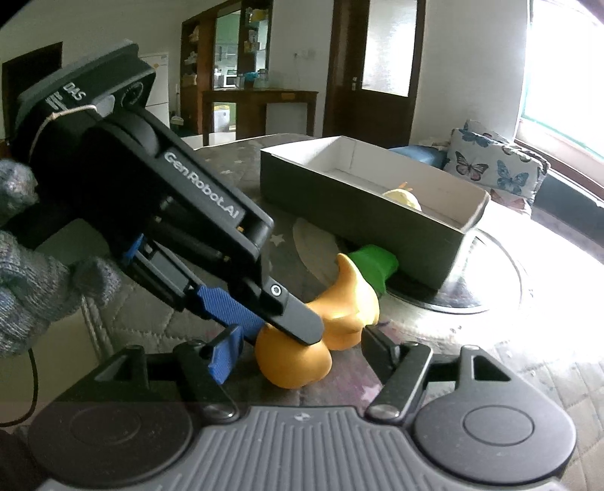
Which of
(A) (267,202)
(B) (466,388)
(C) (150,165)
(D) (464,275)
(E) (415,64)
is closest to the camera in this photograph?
(B) (466,388)

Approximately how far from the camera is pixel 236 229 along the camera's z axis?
0.105 meters

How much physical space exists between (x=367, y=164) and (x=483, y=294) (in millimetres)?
294

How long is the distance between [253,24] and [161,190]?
3900mm

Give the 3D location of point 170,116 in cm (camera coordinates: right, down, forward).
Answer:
(-219.4, -241.6, 381.0)

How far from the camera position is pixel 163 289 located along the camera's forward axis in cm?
15.7

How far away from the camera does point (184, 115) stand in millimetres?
3820

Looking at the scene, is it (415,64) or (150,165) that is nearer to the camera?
(150,165)

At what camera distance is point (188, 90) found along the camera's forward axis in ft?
11.951

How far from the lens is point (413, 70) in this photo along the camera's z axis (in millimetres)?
1693

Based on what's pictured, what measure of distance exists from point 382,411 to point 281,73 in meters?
3.216

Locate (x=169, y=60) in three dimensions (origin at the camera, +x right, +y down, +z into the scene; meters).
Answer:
(-2.174, -3.282, 3.300)

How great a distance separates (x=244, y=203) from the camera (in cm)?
10.7

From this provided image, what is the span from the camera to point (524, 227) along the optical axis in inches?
17.67

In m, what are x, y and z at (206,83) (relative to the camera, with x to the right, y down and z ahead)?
(-1.518, -2.797, 3.544)

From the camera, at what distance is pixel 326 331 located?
0.548ft

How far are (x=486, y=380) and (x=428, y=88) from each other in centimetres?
224.6

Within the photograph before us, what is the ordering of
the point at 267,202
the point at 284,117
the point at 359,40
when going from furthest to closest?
the point at 284,117, the point at 359,40, the point at 267,202

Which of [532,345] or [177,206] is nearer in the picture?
[177,206]

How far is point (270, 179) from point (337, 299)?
9.32 inches

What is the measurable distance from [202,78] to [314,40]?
2287 millimetres

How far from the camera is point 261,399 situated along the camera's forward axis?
0.172 metres

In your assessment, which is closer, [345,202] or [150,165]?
[150,165]
